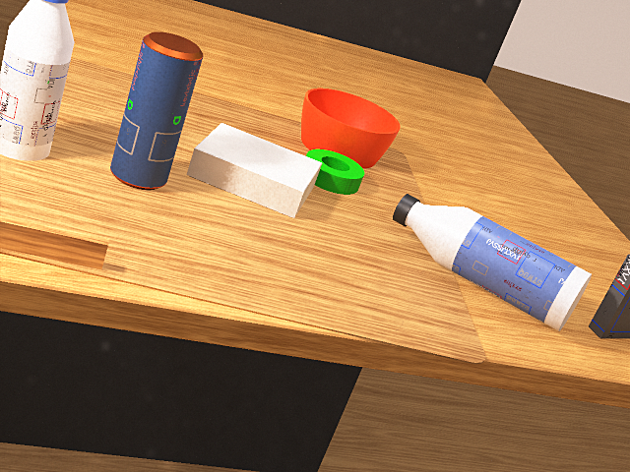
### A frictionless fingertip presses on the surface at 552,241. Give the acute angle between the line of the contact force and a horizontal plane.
90 degrees

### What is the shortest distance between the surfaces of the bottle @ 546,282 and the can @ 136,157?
21.9 centimetres

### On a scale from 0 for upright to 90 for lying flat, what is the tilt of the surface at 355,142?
10 degrees

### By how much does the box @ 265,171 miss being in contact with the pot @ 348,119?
7.9 centimetres

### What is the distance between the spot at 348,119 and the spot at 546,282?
37.8 centimetres

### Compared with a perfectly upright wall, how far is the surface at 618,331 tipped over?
0 degrees

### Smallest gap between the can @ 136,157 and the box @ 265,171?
2.8 centimetres

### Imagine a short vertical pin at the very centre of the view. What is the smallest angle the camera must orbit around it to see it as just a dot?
64 degrees

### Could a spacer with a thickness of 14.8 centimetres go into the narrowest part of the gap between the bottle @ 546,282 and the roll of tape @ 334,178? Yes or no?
no

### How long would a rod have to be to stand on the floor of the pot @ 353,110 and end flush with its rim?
4.7 centimetres

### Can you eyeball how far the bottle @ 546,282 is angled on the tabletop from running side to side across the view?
31 degrees

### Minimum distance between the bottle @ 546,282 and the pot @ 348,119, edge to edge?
12.4 centimetres

